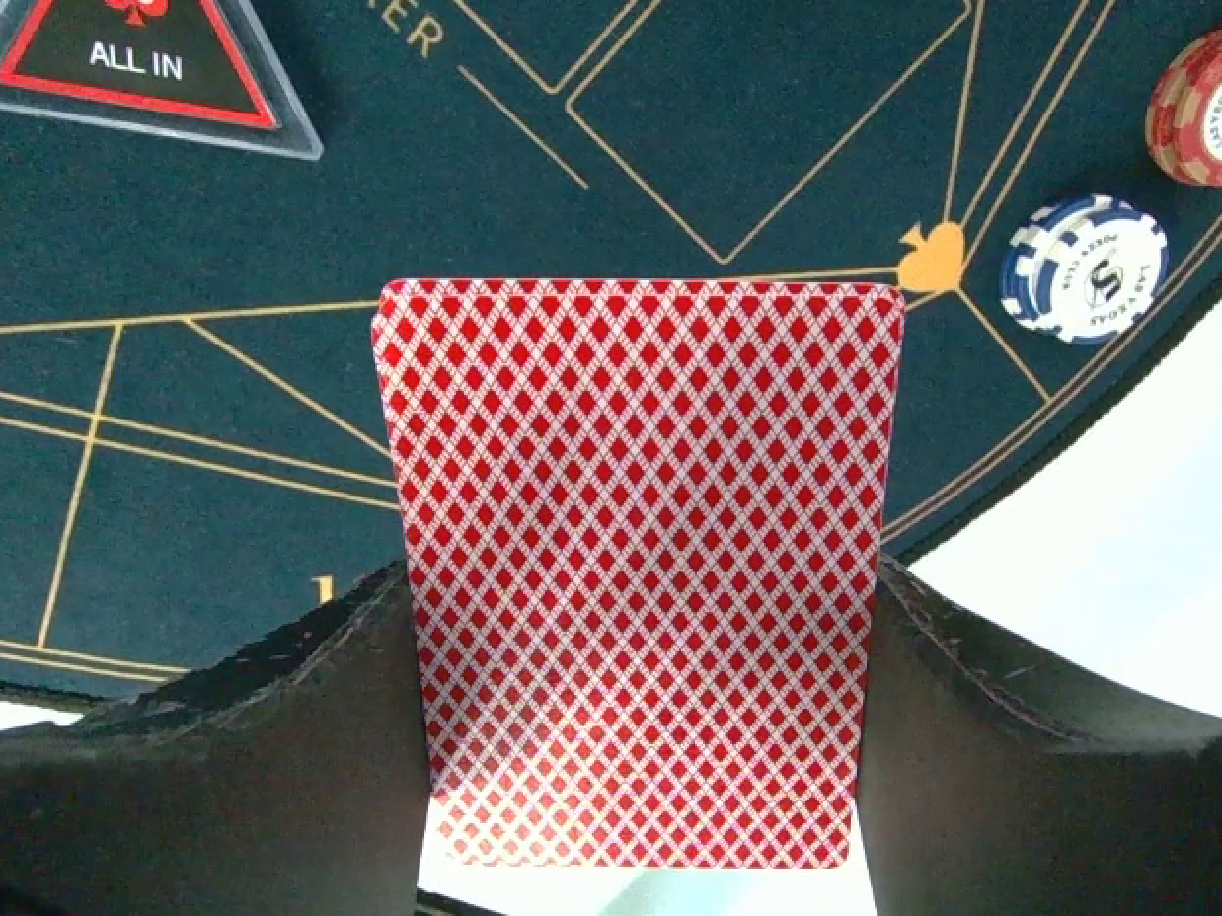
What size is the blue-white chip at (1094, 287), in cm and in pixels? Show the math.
Real size: about 4.0 cm
Opposite edges: (1070, 340), (1132, 207)
Size in the image = sqrt((1132 - 1070)^2 + (340 - 207)^2) = 147 px
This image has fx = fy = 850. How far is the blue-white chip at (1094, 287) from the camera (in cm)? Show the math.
Depth = focal length * real size / size in the image = 850 * 4.0 / 147 = 23.1 cm
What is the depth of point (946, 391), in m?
0.27
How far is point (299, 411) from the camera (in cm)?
22.9
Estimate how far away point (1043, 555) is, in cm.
31.8
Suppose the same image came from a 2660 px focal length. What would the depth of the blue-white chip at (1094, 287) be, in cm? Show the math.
Depth = focal length * real size / size in the image = 2660 * 4.0 / 147 = 72.4 cm
